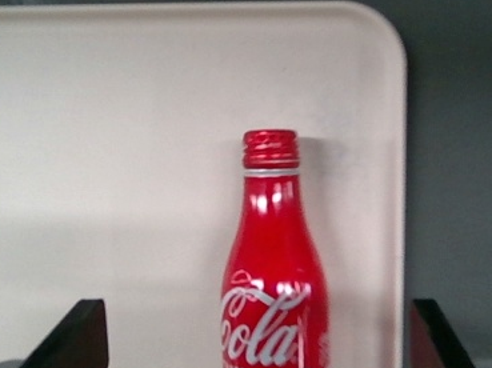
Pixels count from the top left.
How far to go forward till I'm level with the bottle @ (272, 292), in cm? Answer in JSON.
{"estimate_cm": 8.0}
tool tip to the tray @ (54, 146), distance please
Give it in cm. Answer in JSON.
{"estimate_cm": 20.2}
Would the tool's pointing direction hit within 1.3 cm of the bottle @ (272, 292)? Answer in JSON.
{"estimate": false}
